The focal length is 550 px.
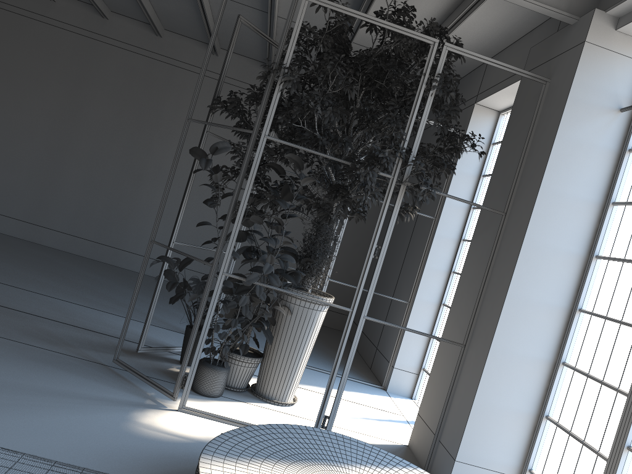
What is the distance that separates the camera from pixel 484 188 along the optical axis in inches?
263

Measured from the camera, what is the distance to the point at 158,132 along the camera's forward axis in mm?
9860

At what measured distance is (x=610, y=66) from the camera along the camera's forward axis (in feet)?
13.5

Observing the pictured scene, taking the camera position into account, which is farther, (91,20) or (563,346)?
(91,20)

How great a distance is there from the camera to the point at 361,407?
19.2 ft

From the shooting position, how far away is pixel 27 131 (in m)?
9.64

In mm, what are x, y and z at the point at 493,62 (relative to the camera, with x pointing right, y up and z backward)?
(1433, 1408, -4420)

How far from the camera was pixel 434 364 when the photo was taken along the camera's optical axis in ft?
16.6

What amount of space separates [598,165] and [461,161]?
273cm

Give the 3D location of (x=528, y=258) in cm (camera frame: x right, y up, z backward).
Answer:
(160, -16, -412)

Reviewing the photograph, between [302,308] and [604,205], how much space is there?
8.70ft

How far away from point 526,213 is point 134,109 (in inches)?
304

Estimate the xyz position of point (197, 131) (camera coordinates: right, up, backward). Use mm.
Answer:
(-2144, 1909, -9929)

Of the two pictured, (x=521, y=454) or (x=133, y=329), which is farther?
(x=133, y=329)

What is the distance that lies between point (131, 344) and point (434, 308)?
3606 mm

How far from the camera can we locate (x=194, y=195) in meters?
9.97

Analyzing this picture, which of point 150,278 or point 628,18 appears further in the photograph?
point 150,278

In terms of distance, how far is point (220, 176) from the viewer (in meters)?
4.35

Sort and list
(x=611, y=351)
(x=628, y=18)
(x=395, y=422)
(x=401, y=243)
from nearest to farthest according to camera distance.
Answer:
(x=611, y=351) → (x=628, y=18) → (x=395, y=422) → (x=401, y=243)

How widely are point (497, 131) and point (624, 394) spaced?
4.12 meters

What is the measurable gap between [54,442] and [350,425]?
2.75 metres

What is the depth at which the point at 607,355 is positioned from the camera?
370 cm

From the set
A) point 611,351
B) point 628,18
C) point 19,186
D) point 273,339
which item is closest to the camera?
point 611,351
